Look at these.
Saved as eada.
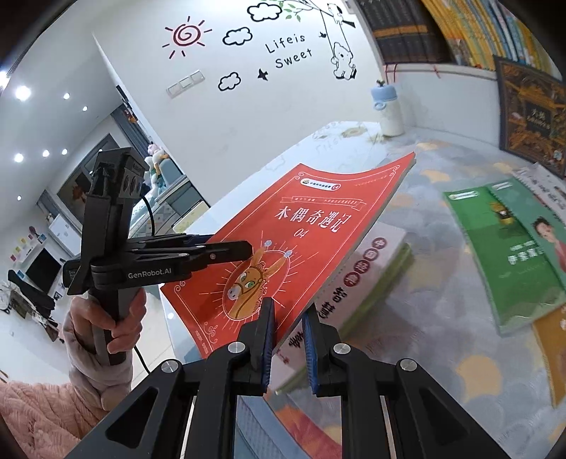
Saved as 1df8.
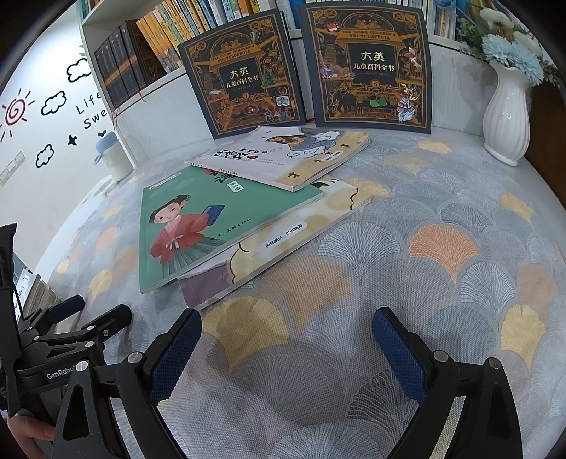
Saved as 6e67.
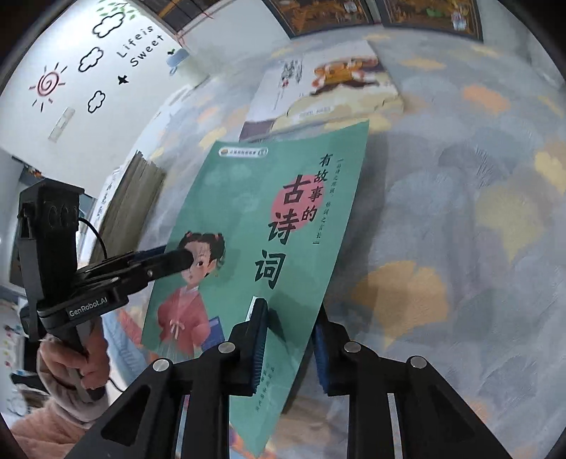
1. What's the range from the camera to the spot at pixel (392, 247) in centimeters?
11.6 cm
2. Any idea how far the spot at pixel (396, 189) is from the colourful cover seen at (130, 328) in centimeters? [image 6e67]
33.2 cm
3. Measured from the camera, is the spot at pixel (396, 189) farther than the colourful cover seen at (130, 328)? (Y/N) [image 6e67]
N
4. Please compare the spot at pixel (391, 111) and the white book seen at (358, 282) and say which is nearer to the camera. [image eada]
the white book seen at (358, 282)
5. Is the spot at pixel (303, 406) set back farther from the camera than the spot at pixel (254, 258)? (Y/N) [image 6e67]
N
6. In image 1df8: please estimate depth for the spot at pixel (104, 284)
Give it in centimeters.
17.6 cm
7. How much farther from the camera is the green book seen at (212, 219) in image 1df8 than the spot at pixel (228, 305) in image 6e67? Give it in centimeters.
2.9 cm
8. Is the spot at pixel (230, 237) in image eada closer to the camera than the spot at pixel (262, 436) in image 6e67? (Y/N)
N
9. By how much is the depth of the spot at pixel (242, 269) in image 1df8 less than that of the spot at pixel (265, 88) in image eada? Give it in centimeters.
110.9 cm
